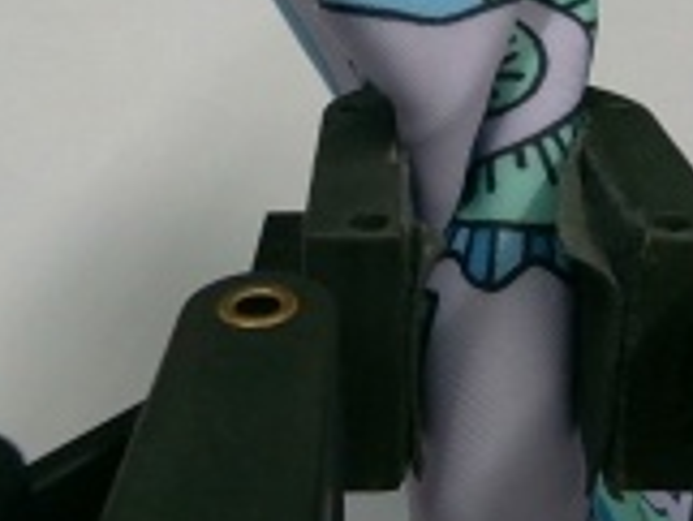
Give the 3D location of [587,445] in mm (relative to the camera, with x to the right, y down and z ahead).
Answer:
(24, 18, 93)

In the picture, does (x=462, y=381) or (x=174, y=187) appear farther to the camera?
(x=174, y=187)

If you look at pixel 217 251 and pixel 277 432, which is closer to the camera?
pixel 277 432

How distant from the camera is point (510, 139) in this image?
9.7cm

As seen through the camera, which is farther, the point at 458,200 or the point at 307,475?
the point at 458,200

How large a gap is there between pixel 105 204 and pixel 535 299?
18.5 centimetres

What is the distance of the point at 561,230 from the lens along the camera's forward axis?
9.3 cm

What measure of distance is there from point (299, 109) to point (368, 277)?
213 mm

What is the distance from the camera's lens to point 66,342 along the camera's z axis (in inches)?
9.07

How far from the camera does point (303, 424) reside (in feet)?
0.21

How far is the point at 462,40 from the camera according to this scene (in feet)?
0.29

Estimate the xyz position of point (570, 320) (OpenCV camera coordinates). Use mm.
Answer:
(23, 6, 96)

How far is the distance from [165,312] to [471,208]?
0.15m

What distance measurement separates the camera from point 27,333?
231mm

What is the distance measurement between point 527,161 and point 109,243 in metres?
0.17

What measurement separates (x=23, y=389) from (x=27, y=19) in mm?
137

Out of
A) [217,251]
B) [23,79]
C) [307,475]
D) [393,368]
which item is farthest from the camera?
[23,79]

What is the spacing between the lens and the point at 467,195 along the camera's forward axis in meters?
0.10

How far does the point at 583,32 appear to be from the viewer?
0.10 m

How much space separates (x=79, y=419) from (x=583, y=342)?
15.0 centimetres

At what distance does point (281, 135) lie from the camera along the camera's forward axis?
0.28 meters

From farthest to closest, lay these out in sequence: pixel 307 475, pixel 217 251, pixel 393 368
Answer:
pixel 217 251 → pixel 393 368 → pixel 307 475

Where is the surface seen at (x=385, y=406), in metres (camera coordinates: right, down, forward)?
(0.004, 0.013, 0.086)
